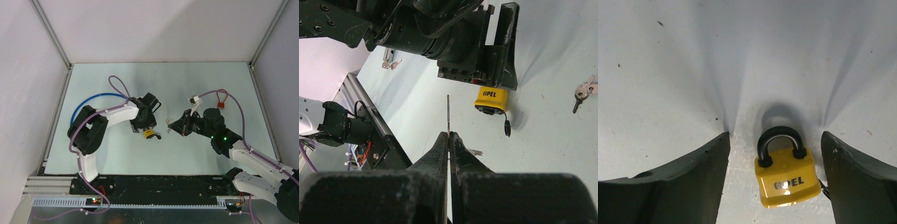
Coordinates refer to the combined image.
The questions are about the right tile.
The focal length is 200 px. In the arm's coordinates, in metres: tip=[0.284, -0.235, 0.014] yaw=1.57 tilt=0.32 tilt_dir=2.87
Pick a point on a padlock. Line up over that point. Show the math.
Padlock: at (786, 175)
Where the gripper would land: (774, 137)
Error right in the picture: about 0.007 m
Error up in the picture: about -0.018 m
Picture right, in the arm's axes = (cos(yaw), sin(yaw)) = (cos(1.57), sin(1.57)) = (0.001, 1.000)
Picture up, in the arm's axes = (-sin(yaw), cos(yaw)) = (-1.000, 0.001)
Move = error right * picture right + error up * picture up = 0.007 * (0.001, 1.000) + (-0.018) * (-1.000, 0.001) = (0.018, 0.007) m
Target = tip + move = (0.284, -0.235) + (0.018, 0.007) = (0.302, -0.228) m
Length of the move = sqrt(0.018^2 + 0.007^2) = 0.019 m
Lined up to begin with (within 0.02 m)? 0.019 < 0.02, so yes
